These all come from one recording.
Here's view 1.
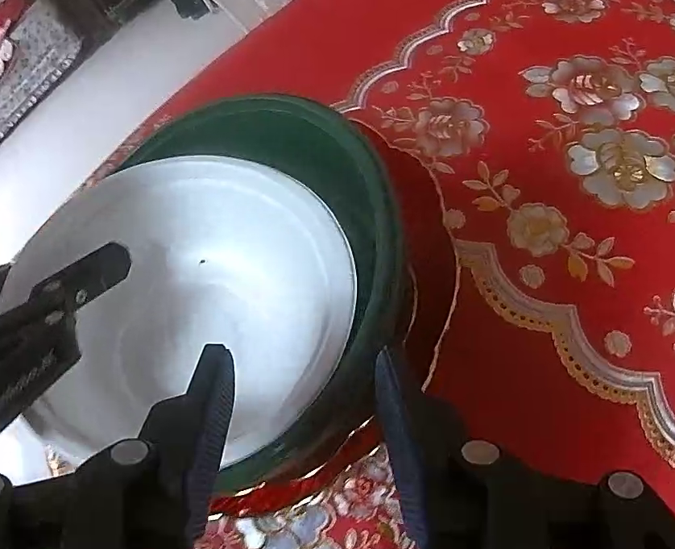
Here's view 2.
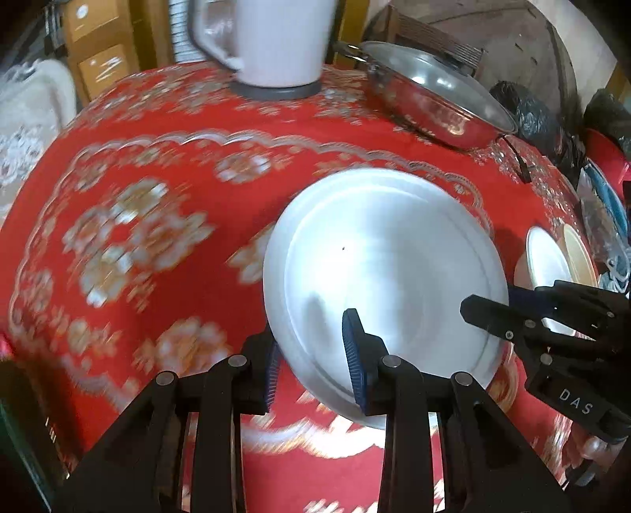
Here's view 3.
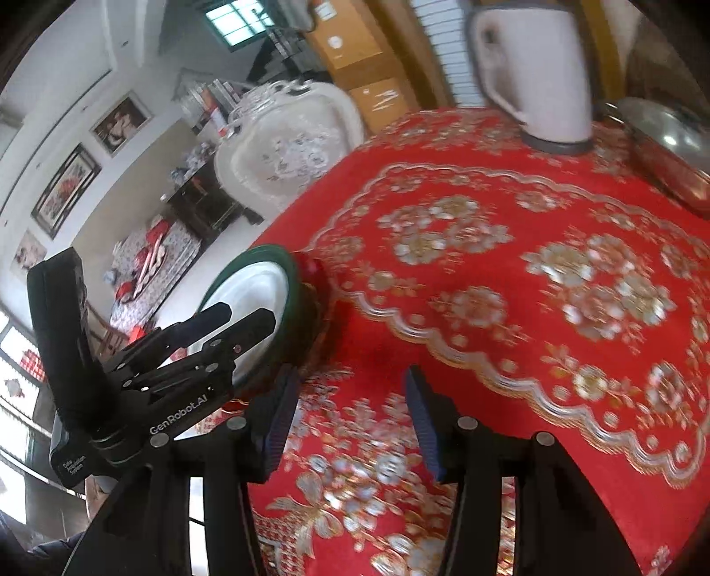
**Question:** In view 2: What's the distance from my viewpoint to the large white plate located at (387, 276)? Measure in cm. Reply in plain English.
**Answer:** Estimated at 15.5 centimeters.

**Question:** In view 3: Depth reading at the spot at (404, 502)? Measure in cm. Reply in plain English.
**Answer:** Its depth is about 16.2 centimeters.

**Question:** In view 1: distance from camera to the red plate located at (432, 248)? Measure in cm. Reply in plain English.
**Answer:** Looks like 18.4 centimeters.

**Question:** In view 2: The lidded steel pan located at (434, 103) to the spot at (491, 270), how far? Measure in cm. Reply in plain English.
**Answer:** My estimate is 21.0 centimeters.

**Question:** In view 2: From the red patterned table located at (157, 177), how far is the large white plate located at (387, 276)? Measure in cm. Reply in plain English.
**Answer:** approx 22.6 centimeters

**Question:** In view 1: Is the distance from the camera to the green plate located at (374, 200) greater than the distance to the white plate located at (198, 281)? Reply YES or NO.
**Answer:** NO

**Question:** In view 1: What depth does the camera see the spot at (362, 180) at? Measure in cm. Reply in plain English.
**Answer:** The depth is 17.6 centimeters.

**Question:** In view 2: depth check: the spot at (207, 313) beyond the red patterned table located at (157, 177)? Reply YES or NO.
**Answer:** NO

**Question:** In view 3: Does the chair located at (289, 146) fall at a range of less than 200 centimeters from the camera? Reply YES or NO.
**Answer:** YES

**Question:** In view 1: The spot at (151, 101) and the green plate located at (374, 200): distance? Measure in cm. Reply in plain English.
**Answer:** About 217.6 centimeters apart.

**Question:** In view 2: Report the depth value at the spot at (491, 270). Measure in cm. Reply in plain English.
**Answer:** Somewhere near 12.6 centimeters.

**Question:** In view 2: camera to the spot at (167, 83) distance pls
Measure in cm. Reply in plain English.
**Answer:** It's 29.2 centimeters away.

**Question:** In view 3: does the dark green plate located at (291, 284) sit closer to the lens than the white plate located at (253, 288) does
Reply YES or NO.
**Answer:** YES

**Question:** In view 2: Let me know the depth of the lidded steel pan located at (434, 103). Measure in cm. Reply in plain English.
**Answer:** Estimated at 21.5 centimeters.

